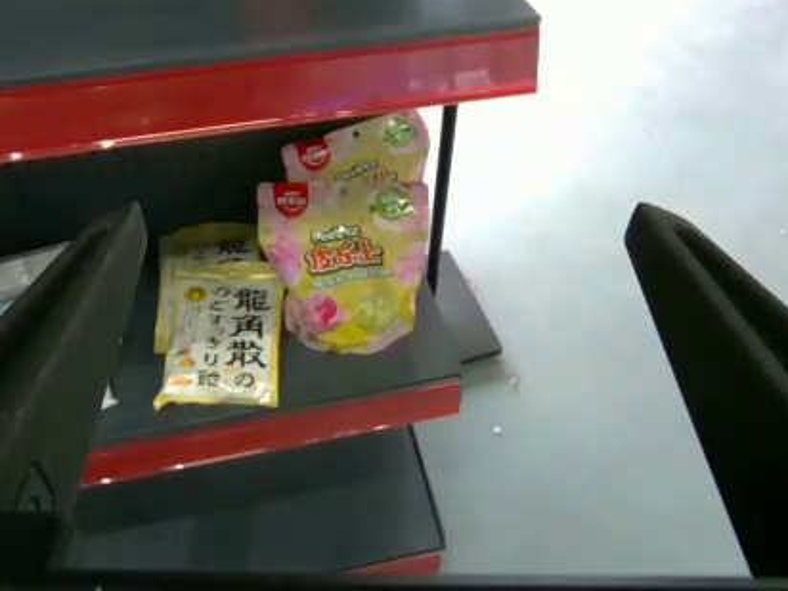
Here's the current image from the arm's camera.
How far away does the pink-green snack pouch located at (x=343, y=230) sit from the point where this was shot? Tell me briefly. The pink-green snack pouch located at (x=343, y=230) sits about 64.6 cm away.
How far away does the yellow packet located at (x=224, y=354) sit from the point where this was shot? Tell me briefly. The yellow packet located at (x=224, y=354) sits about 70.7 cm away.
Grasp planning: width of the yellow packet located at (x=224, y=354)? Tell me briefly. It measures about 12.0 cm.
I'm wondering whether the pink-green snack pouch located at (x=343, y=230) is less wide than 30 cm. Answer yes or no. Yes.
